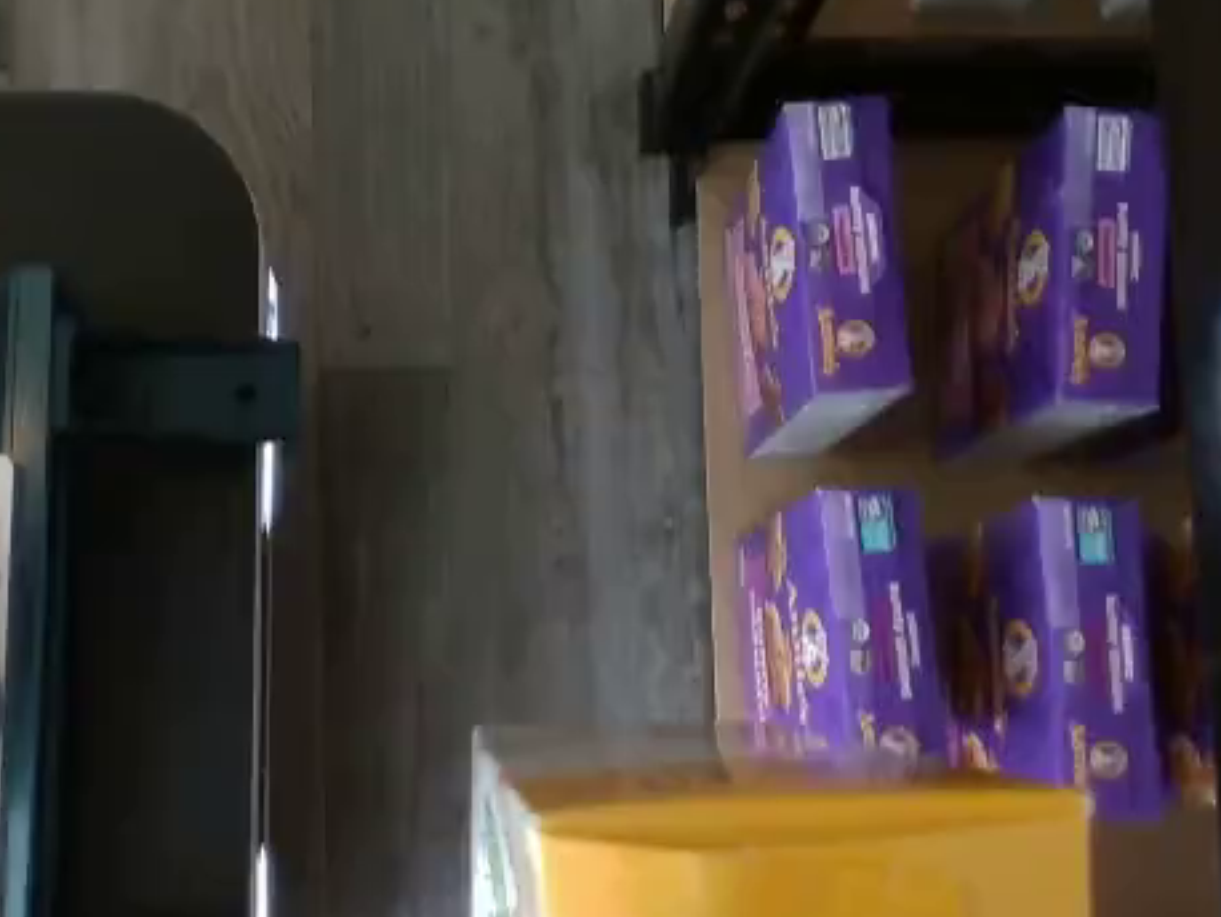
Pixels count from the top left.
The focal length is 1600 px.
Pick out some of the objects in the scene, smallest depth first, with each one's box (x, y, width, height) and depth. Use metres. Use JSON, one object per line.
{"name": "purple box", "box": [984, 496, 181, 320], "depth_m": 0.720}
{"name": "purple box", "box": [738, 490, 211, 270], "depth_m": 0.723}
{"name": "purple box", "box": [938, 107, 230, 349], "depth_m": 0.746}
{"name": "purple box", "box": [725, 99, 187, 357], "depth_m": 0.750}
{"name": "purple box", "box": [1149, 520, 67, 285], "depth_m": 0.754}
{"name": "purple box", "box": [928, 530, 77, 243], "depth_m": 0.821}

